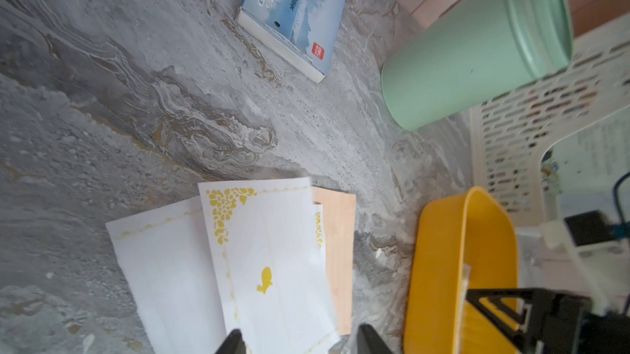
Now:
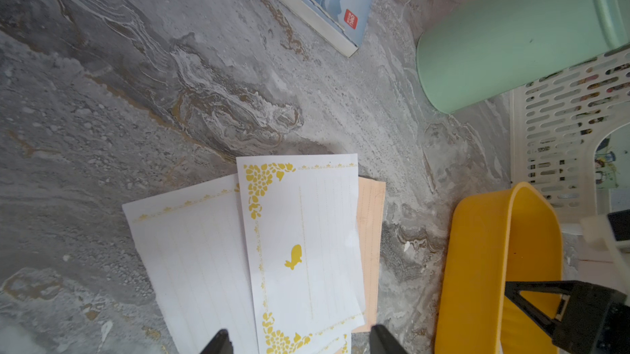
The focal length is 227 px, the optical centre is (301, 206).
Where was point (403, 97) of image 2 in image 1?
[370, 117]
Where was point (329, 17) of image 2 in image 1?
[298, 50]
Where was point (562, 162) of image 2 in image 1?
[515, 172]
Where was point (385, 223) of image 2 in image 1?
[357, 232]
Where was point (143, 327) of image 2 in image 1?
[124, 339]
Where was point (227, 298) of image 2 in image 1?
[206, 308]
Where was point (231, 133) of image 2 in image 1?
[209, 155]
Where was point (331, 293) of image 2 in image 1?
[306, 299]
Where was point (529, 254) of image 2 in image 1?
[491, 256]
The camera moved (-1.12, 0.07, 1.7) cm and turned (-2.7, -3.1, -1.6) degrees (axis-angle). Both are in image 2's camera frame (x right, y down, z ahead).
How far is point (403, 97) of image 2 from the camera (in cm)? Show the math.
Match in image 1: (370, 117)
Lens distortion: small
Corrected for the turn = (370, 117) rotated by (2.7, 3.1, 1.6) degrees = (388, 105)
Parallax in x = 388 - 403 = -15 px
Pixels from centre = 388 - 301 = 87 px
Depth = (focal length * move right - pixels from centre * move ahead) / parallax = (227 * (-1.12) - 87 * 1.7) / (-15) = (-254.24 - 147.9) / (-15) = -402.14 / (-15) = 26.8 cm
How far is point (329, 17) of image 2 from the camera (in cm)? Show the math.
Match in image 1: (298, 50)
Lens distortion: small, but non-square pixels can throw off triangulation
Depth ≈ 19.8 cm
